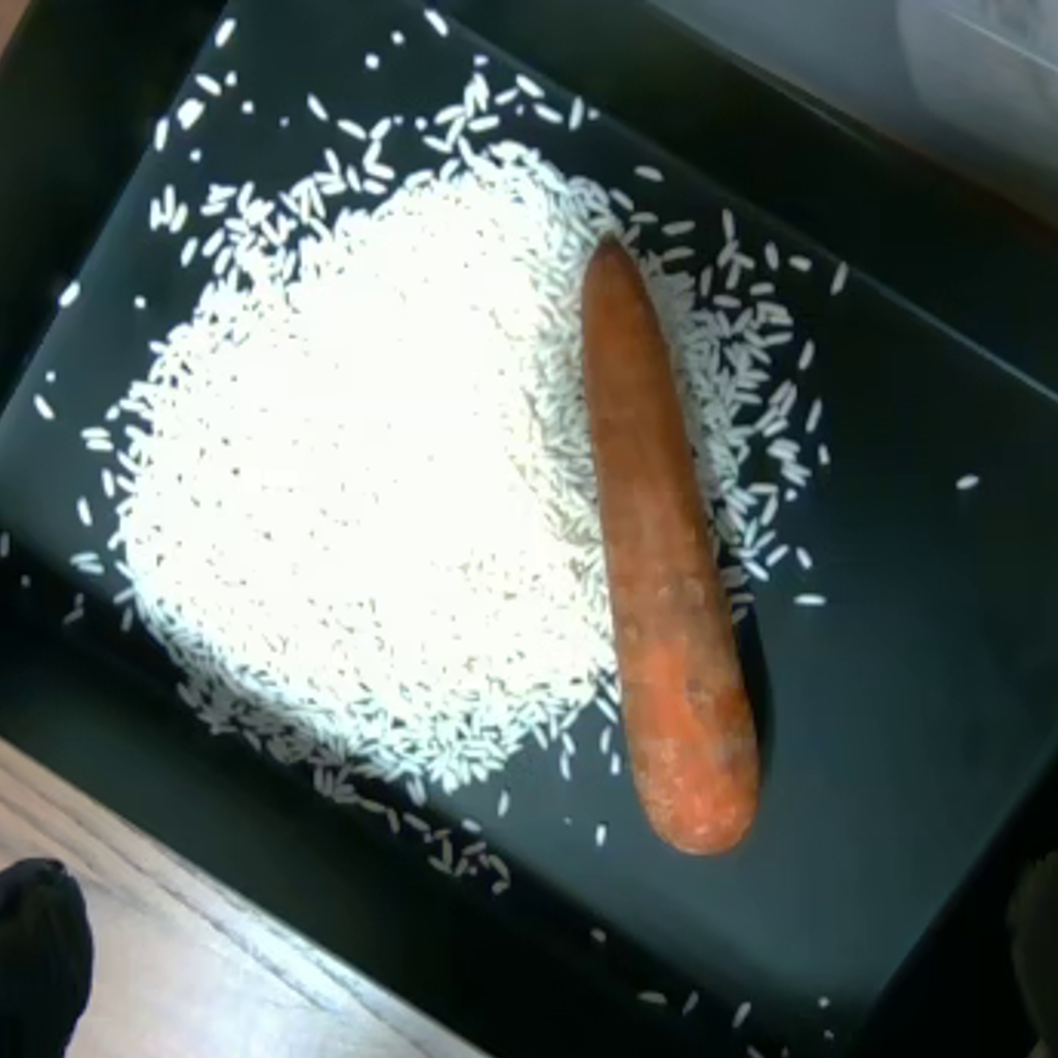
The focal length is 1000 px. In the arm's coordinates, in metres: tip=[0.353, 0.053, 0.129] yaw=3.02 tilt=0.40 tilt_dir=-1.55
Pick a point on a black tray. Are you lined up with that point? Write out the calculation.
Black tray: at (988, 736)
Going straight down, the gripper lands at: (572, 671)
Offset right in the image ≈ 0.093 m
Offset up in the image ≈ -0.013 m
Image right, in the arm's axes = (cos(yaw), sin(yaw)) = (cos(3.02), sin(3.02)) = (-0.993, 0.121)
Image up, in the arm's axes = (-sin(yaw), cos(yaw)) = (-0.121, -0.993)
Move = offset right × image right + offset up × image up = 0.093 × (-0.993, 0.121) + (-0.013) × (-0.121, -0.993) = (-0.091, 0.024) m
Goal = tip + move = (0.353, 0.053) + (-0.091, 0.024) = (0.262, 0.077) m
Length of the move = √((-0.091)² + 0.024²) = 0.094 m
Lined up (within 0.02 m)? 0.094 ≥ 0.02, so no
